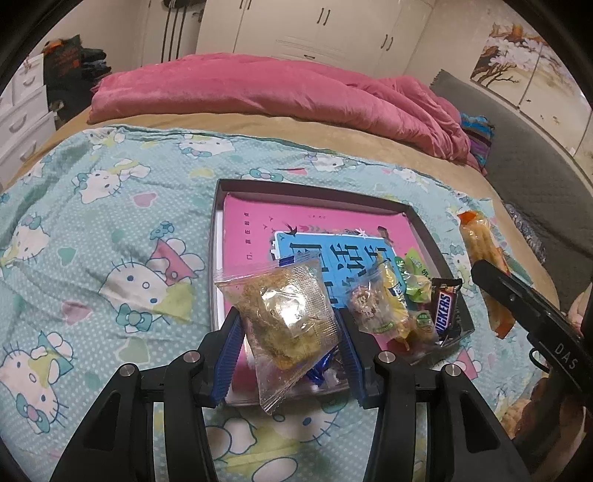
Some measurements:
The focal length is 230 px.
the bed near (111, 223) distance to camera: 20 centimeters
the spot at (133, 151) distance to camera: 28 centimeters
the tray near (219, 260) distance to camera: 21 centimeters
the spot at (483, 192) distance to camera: 79 centimeters
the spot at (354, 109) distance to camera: 55 centimeters
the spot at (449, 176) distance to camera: 65 centimeters
